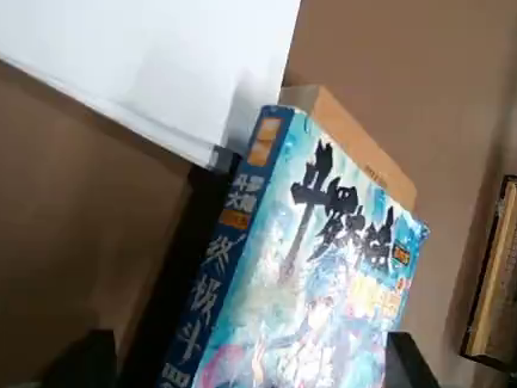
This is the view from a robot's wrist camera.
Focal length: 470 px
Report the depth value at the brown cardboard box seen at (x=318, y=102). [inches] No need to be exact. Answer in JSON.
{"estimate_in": 8}

